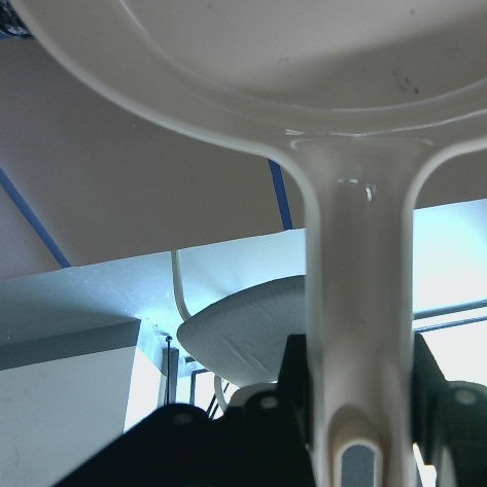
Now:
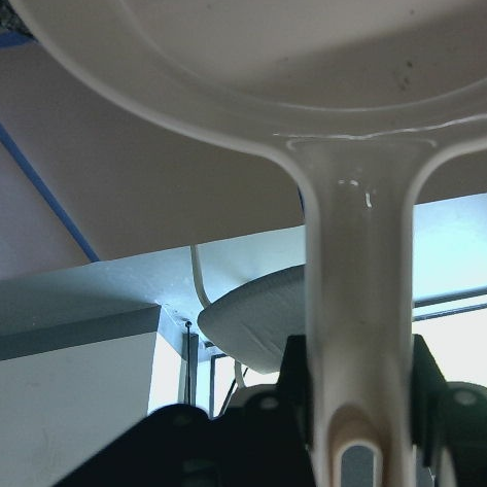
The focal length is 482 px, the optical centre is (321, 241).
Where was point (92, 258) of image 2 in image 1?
[62, 264]
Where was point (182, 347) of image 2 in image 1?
[162, 362]
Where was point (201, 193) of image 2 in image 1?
[177, 197]
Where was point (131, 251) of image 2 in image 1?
[104, 257]
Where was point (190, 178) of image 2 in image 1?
[167, 181]
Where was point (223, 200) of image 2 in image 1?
[201, 204]
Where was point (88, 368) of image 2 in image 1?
[63, 383]
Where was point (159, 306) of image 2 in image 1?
[138, 320]
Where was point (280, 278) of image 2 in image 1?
[262, 291]
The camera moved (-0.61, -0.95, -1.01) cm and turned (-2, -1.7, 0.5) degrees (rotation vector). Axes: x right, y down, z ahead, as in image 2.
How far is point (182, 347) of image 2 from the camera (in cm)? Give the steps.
Match in image 1: (162, 362)
Lens distortion: small
With the camera's turn undone = (162, 362) rotated by (2, 1.7, -0.5) degrees = (180, 345)
Disparity in x = 180 - 182 = -2 px, too small to triangulate
Depth ≈ 209.1 cm
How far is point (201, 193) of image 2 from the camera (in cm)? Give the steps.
Match in image 1: (177, 197)
Lens distortion: small
With the camera's turn undone = (177, 197) rotated by (2, 1.7, -0.5) degrees = (191, 182)
Disparity in y = 182 - 193 = -11 px
Pixels from centre = 182 - 241 = -59 px
Depth = (focal length · move down - pixels from centre · move ahead) / disparity = (482 · (-0.95) - (-59) · (-1.01)) / (-11) = (-457.9 - 59.59) / (-11) = -517.49 / (-11) = 47.0 cm
